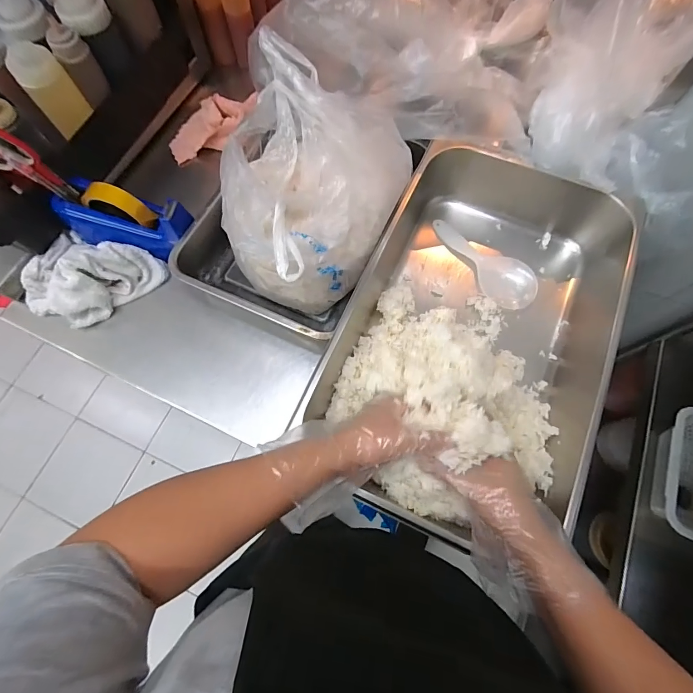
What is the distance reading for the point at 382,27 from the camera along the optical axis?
492 millimetres

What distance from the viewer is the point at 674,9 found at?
416mm

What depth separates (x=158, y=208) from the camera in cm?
54.2

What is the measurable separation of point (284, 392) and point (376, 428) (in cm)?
23.0

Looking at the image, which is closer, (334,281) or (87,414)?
(334,281)

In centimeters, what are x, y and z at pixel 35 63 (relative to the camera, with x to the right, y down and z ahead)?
(-41.8, -37.9, 48.2)

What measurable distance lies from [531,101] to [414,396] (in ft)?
1.728

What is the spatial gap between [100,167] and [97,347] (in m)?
0.304

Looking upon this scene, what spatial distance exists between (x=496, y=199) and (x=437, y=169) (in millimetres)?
151

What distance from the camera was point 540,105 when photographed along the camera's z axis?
20.99 inches

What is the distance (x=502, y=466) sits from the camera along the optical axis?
354 mm

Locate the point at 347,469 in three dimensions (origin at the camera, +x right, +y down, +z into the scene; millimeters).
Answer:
(1, 115, 336)

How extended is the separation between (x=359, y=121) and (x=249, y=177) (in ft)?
0.640

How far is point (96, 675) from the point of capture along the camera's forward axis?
17.0cm

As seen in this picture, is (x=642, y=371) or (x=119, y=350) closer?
(x=119, y=350)

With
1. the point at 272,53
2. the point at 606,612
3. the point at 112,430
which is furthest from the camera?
the point at 112,430

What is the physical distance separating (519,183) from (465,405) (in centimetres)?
44.6

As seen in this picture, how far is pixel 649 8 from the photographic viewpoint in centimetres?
42.7

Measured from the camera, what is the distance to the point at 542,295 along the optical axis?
570 mm

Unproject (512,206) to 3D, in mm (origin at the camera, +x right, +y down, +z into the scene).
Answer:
(292, -246, 632)

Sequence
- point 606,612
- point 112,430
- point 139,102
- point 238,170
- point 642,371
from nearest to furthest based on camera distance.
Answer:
point 606,612 → point 238,170 → point 139,102 → point 642,371 → point 112,430

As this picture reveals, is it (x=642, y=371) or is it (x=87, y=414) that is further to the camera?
(x=87, y=414)

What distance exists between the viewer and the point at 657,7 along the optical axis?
0.425 meters
